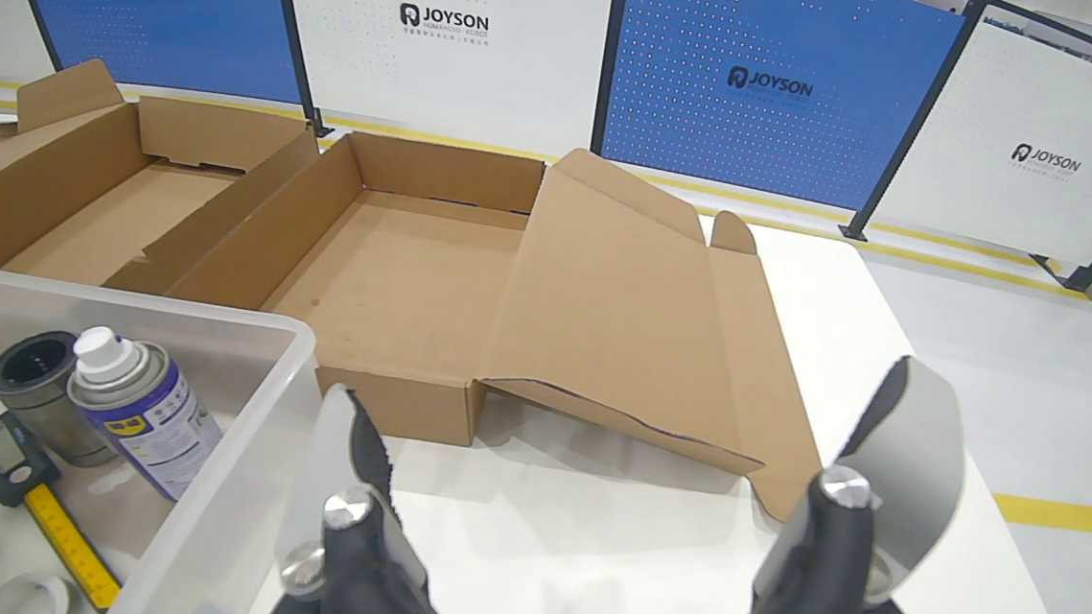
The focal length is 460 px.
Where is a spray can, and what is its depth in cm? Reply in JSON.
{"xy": [148, 416], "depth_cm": 20.7}
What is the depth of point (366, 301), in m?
0.40
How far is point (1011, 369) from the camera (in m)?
1.83
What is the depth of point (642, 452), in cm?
33.9
